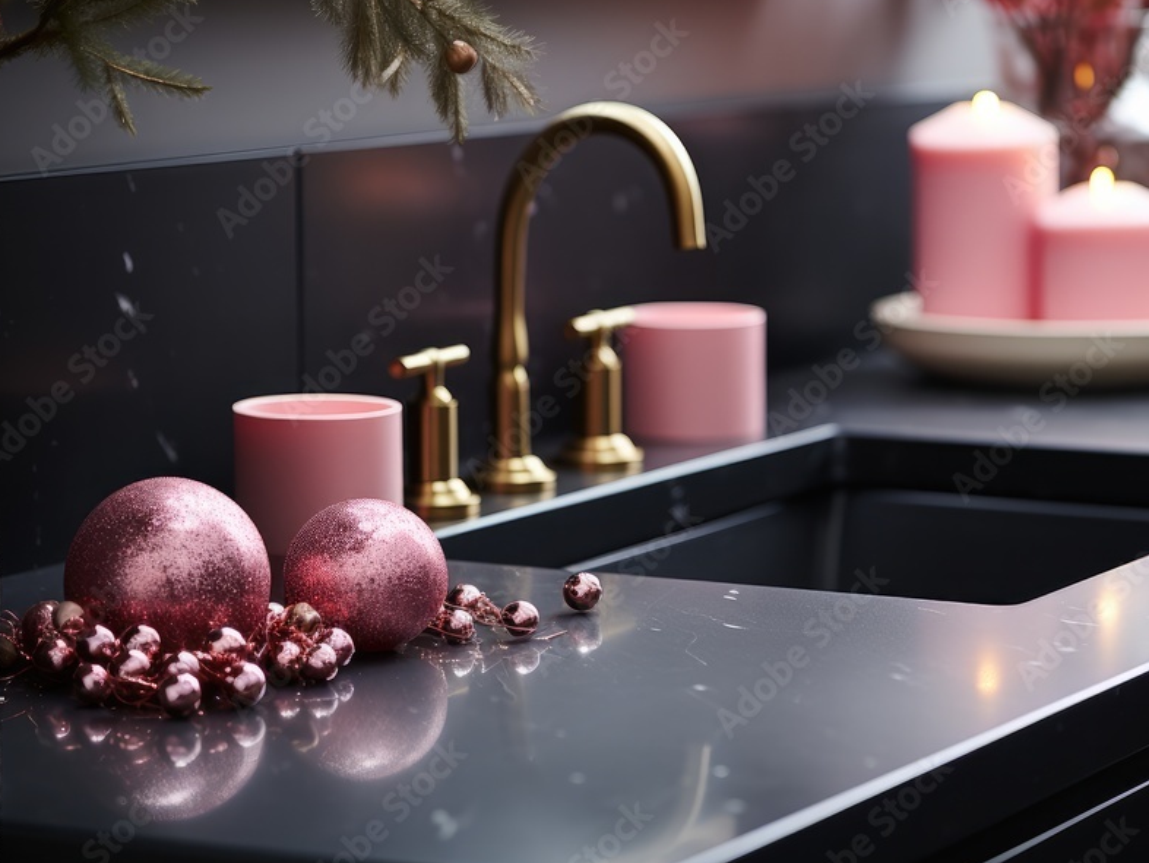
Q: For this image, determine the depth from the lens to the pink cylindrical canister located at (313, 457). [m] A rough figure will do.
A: 1.8
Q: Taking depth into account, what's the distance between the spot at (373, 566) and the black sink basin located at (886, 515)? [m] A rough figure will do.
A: 0.6
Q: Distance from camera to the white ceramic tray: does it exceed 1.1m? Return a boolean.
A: True
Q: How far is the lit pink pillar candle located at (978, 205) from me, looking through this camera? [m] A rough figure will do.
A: 2.4
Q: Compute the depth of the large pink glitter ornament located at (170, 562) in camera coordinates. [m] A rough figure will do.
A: 1.6
